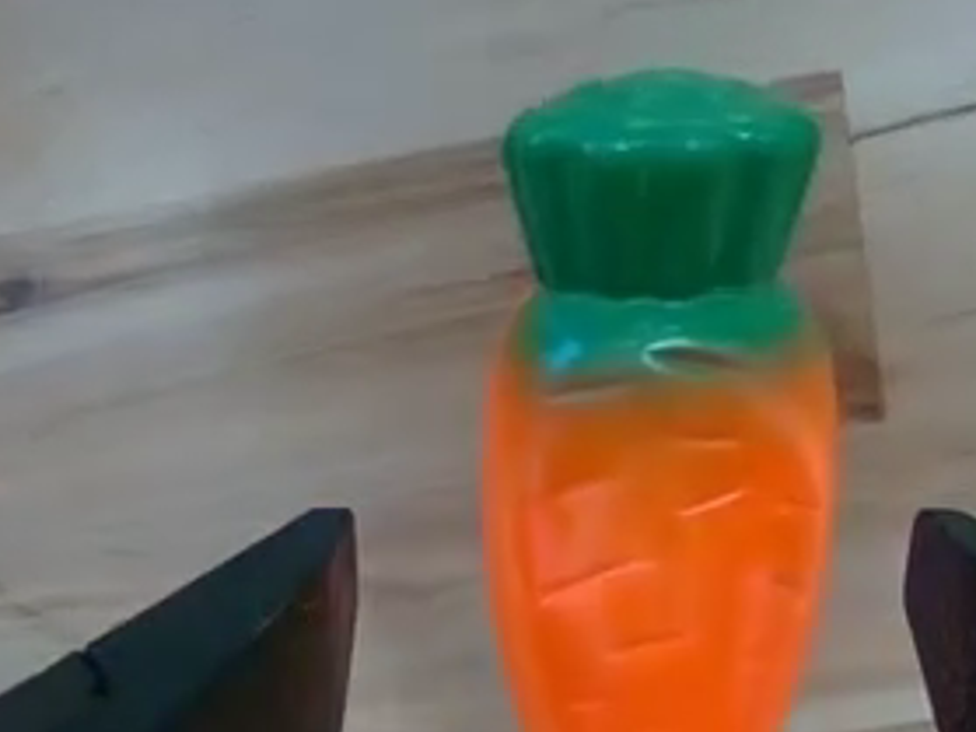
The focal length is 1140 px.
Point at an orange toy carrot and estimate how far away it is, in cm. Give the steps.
Position in the image: (666, 418)
Endpoints: (484, 467), (834, 467)
Apparent size = 834 − 484 = 350 px
Physical size ≈ 4.0 cm
Depth = focal length × physical size / apparent size = 1140 × 4.0 / 350 = 13.0 cm
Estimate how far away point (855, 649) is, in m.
0.166
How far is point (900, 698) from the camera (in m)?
0.168
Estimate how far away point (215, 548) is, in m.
0.168
